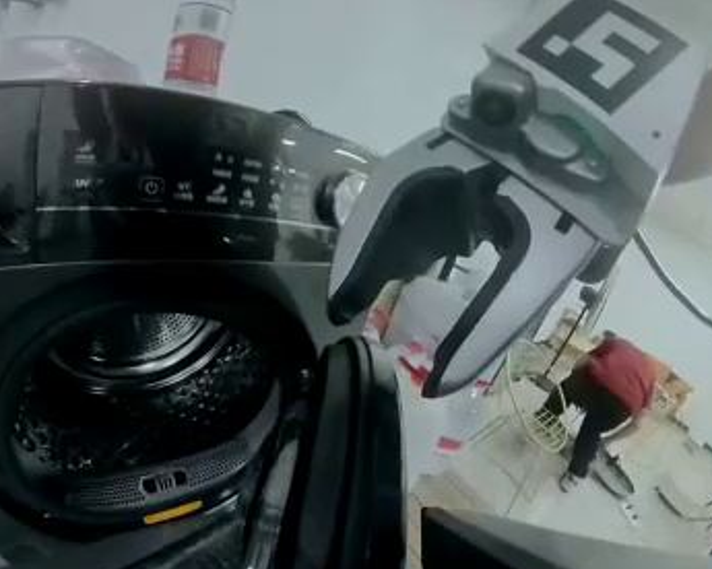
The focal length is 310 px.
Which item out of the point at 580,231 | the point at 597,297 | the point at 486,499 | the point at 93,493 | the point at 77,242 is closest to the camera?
the point at 580,231

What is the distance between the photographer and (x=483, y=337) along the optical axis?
11.7cm

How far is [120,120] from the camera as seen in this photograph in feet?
0.648

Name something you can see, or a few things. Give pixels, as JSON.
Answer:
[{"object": "bottle", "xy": [201, 19]}]

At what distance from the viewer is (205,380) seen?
777 mm

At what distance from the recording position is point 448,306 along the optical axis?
4.806ft

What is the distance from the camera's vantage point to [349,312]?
0.504 ft

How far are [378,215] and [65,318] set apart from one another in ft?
0.964

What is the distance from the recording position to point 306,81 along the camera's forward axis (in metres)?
1.013

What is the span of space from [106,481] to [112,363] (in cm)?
40.2

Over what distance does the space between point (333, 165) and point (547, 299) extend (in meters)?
0.286

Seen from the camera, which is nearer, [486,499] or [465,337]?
[465,337]

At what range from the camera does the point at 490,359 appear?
0.117 metres

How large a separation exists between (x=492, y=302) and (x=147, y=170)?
26.2 centimetres

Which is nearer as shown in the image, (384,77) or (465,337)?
(465,337)

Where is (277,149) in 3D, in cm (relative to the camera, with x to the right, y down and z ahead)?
(-7.2, -13.1, 29.4)

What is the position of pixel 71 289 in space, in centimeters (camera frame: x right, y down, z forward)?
(-24.6, -1.0, 21.7)

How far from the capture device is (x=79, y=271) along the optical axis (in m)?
0.214
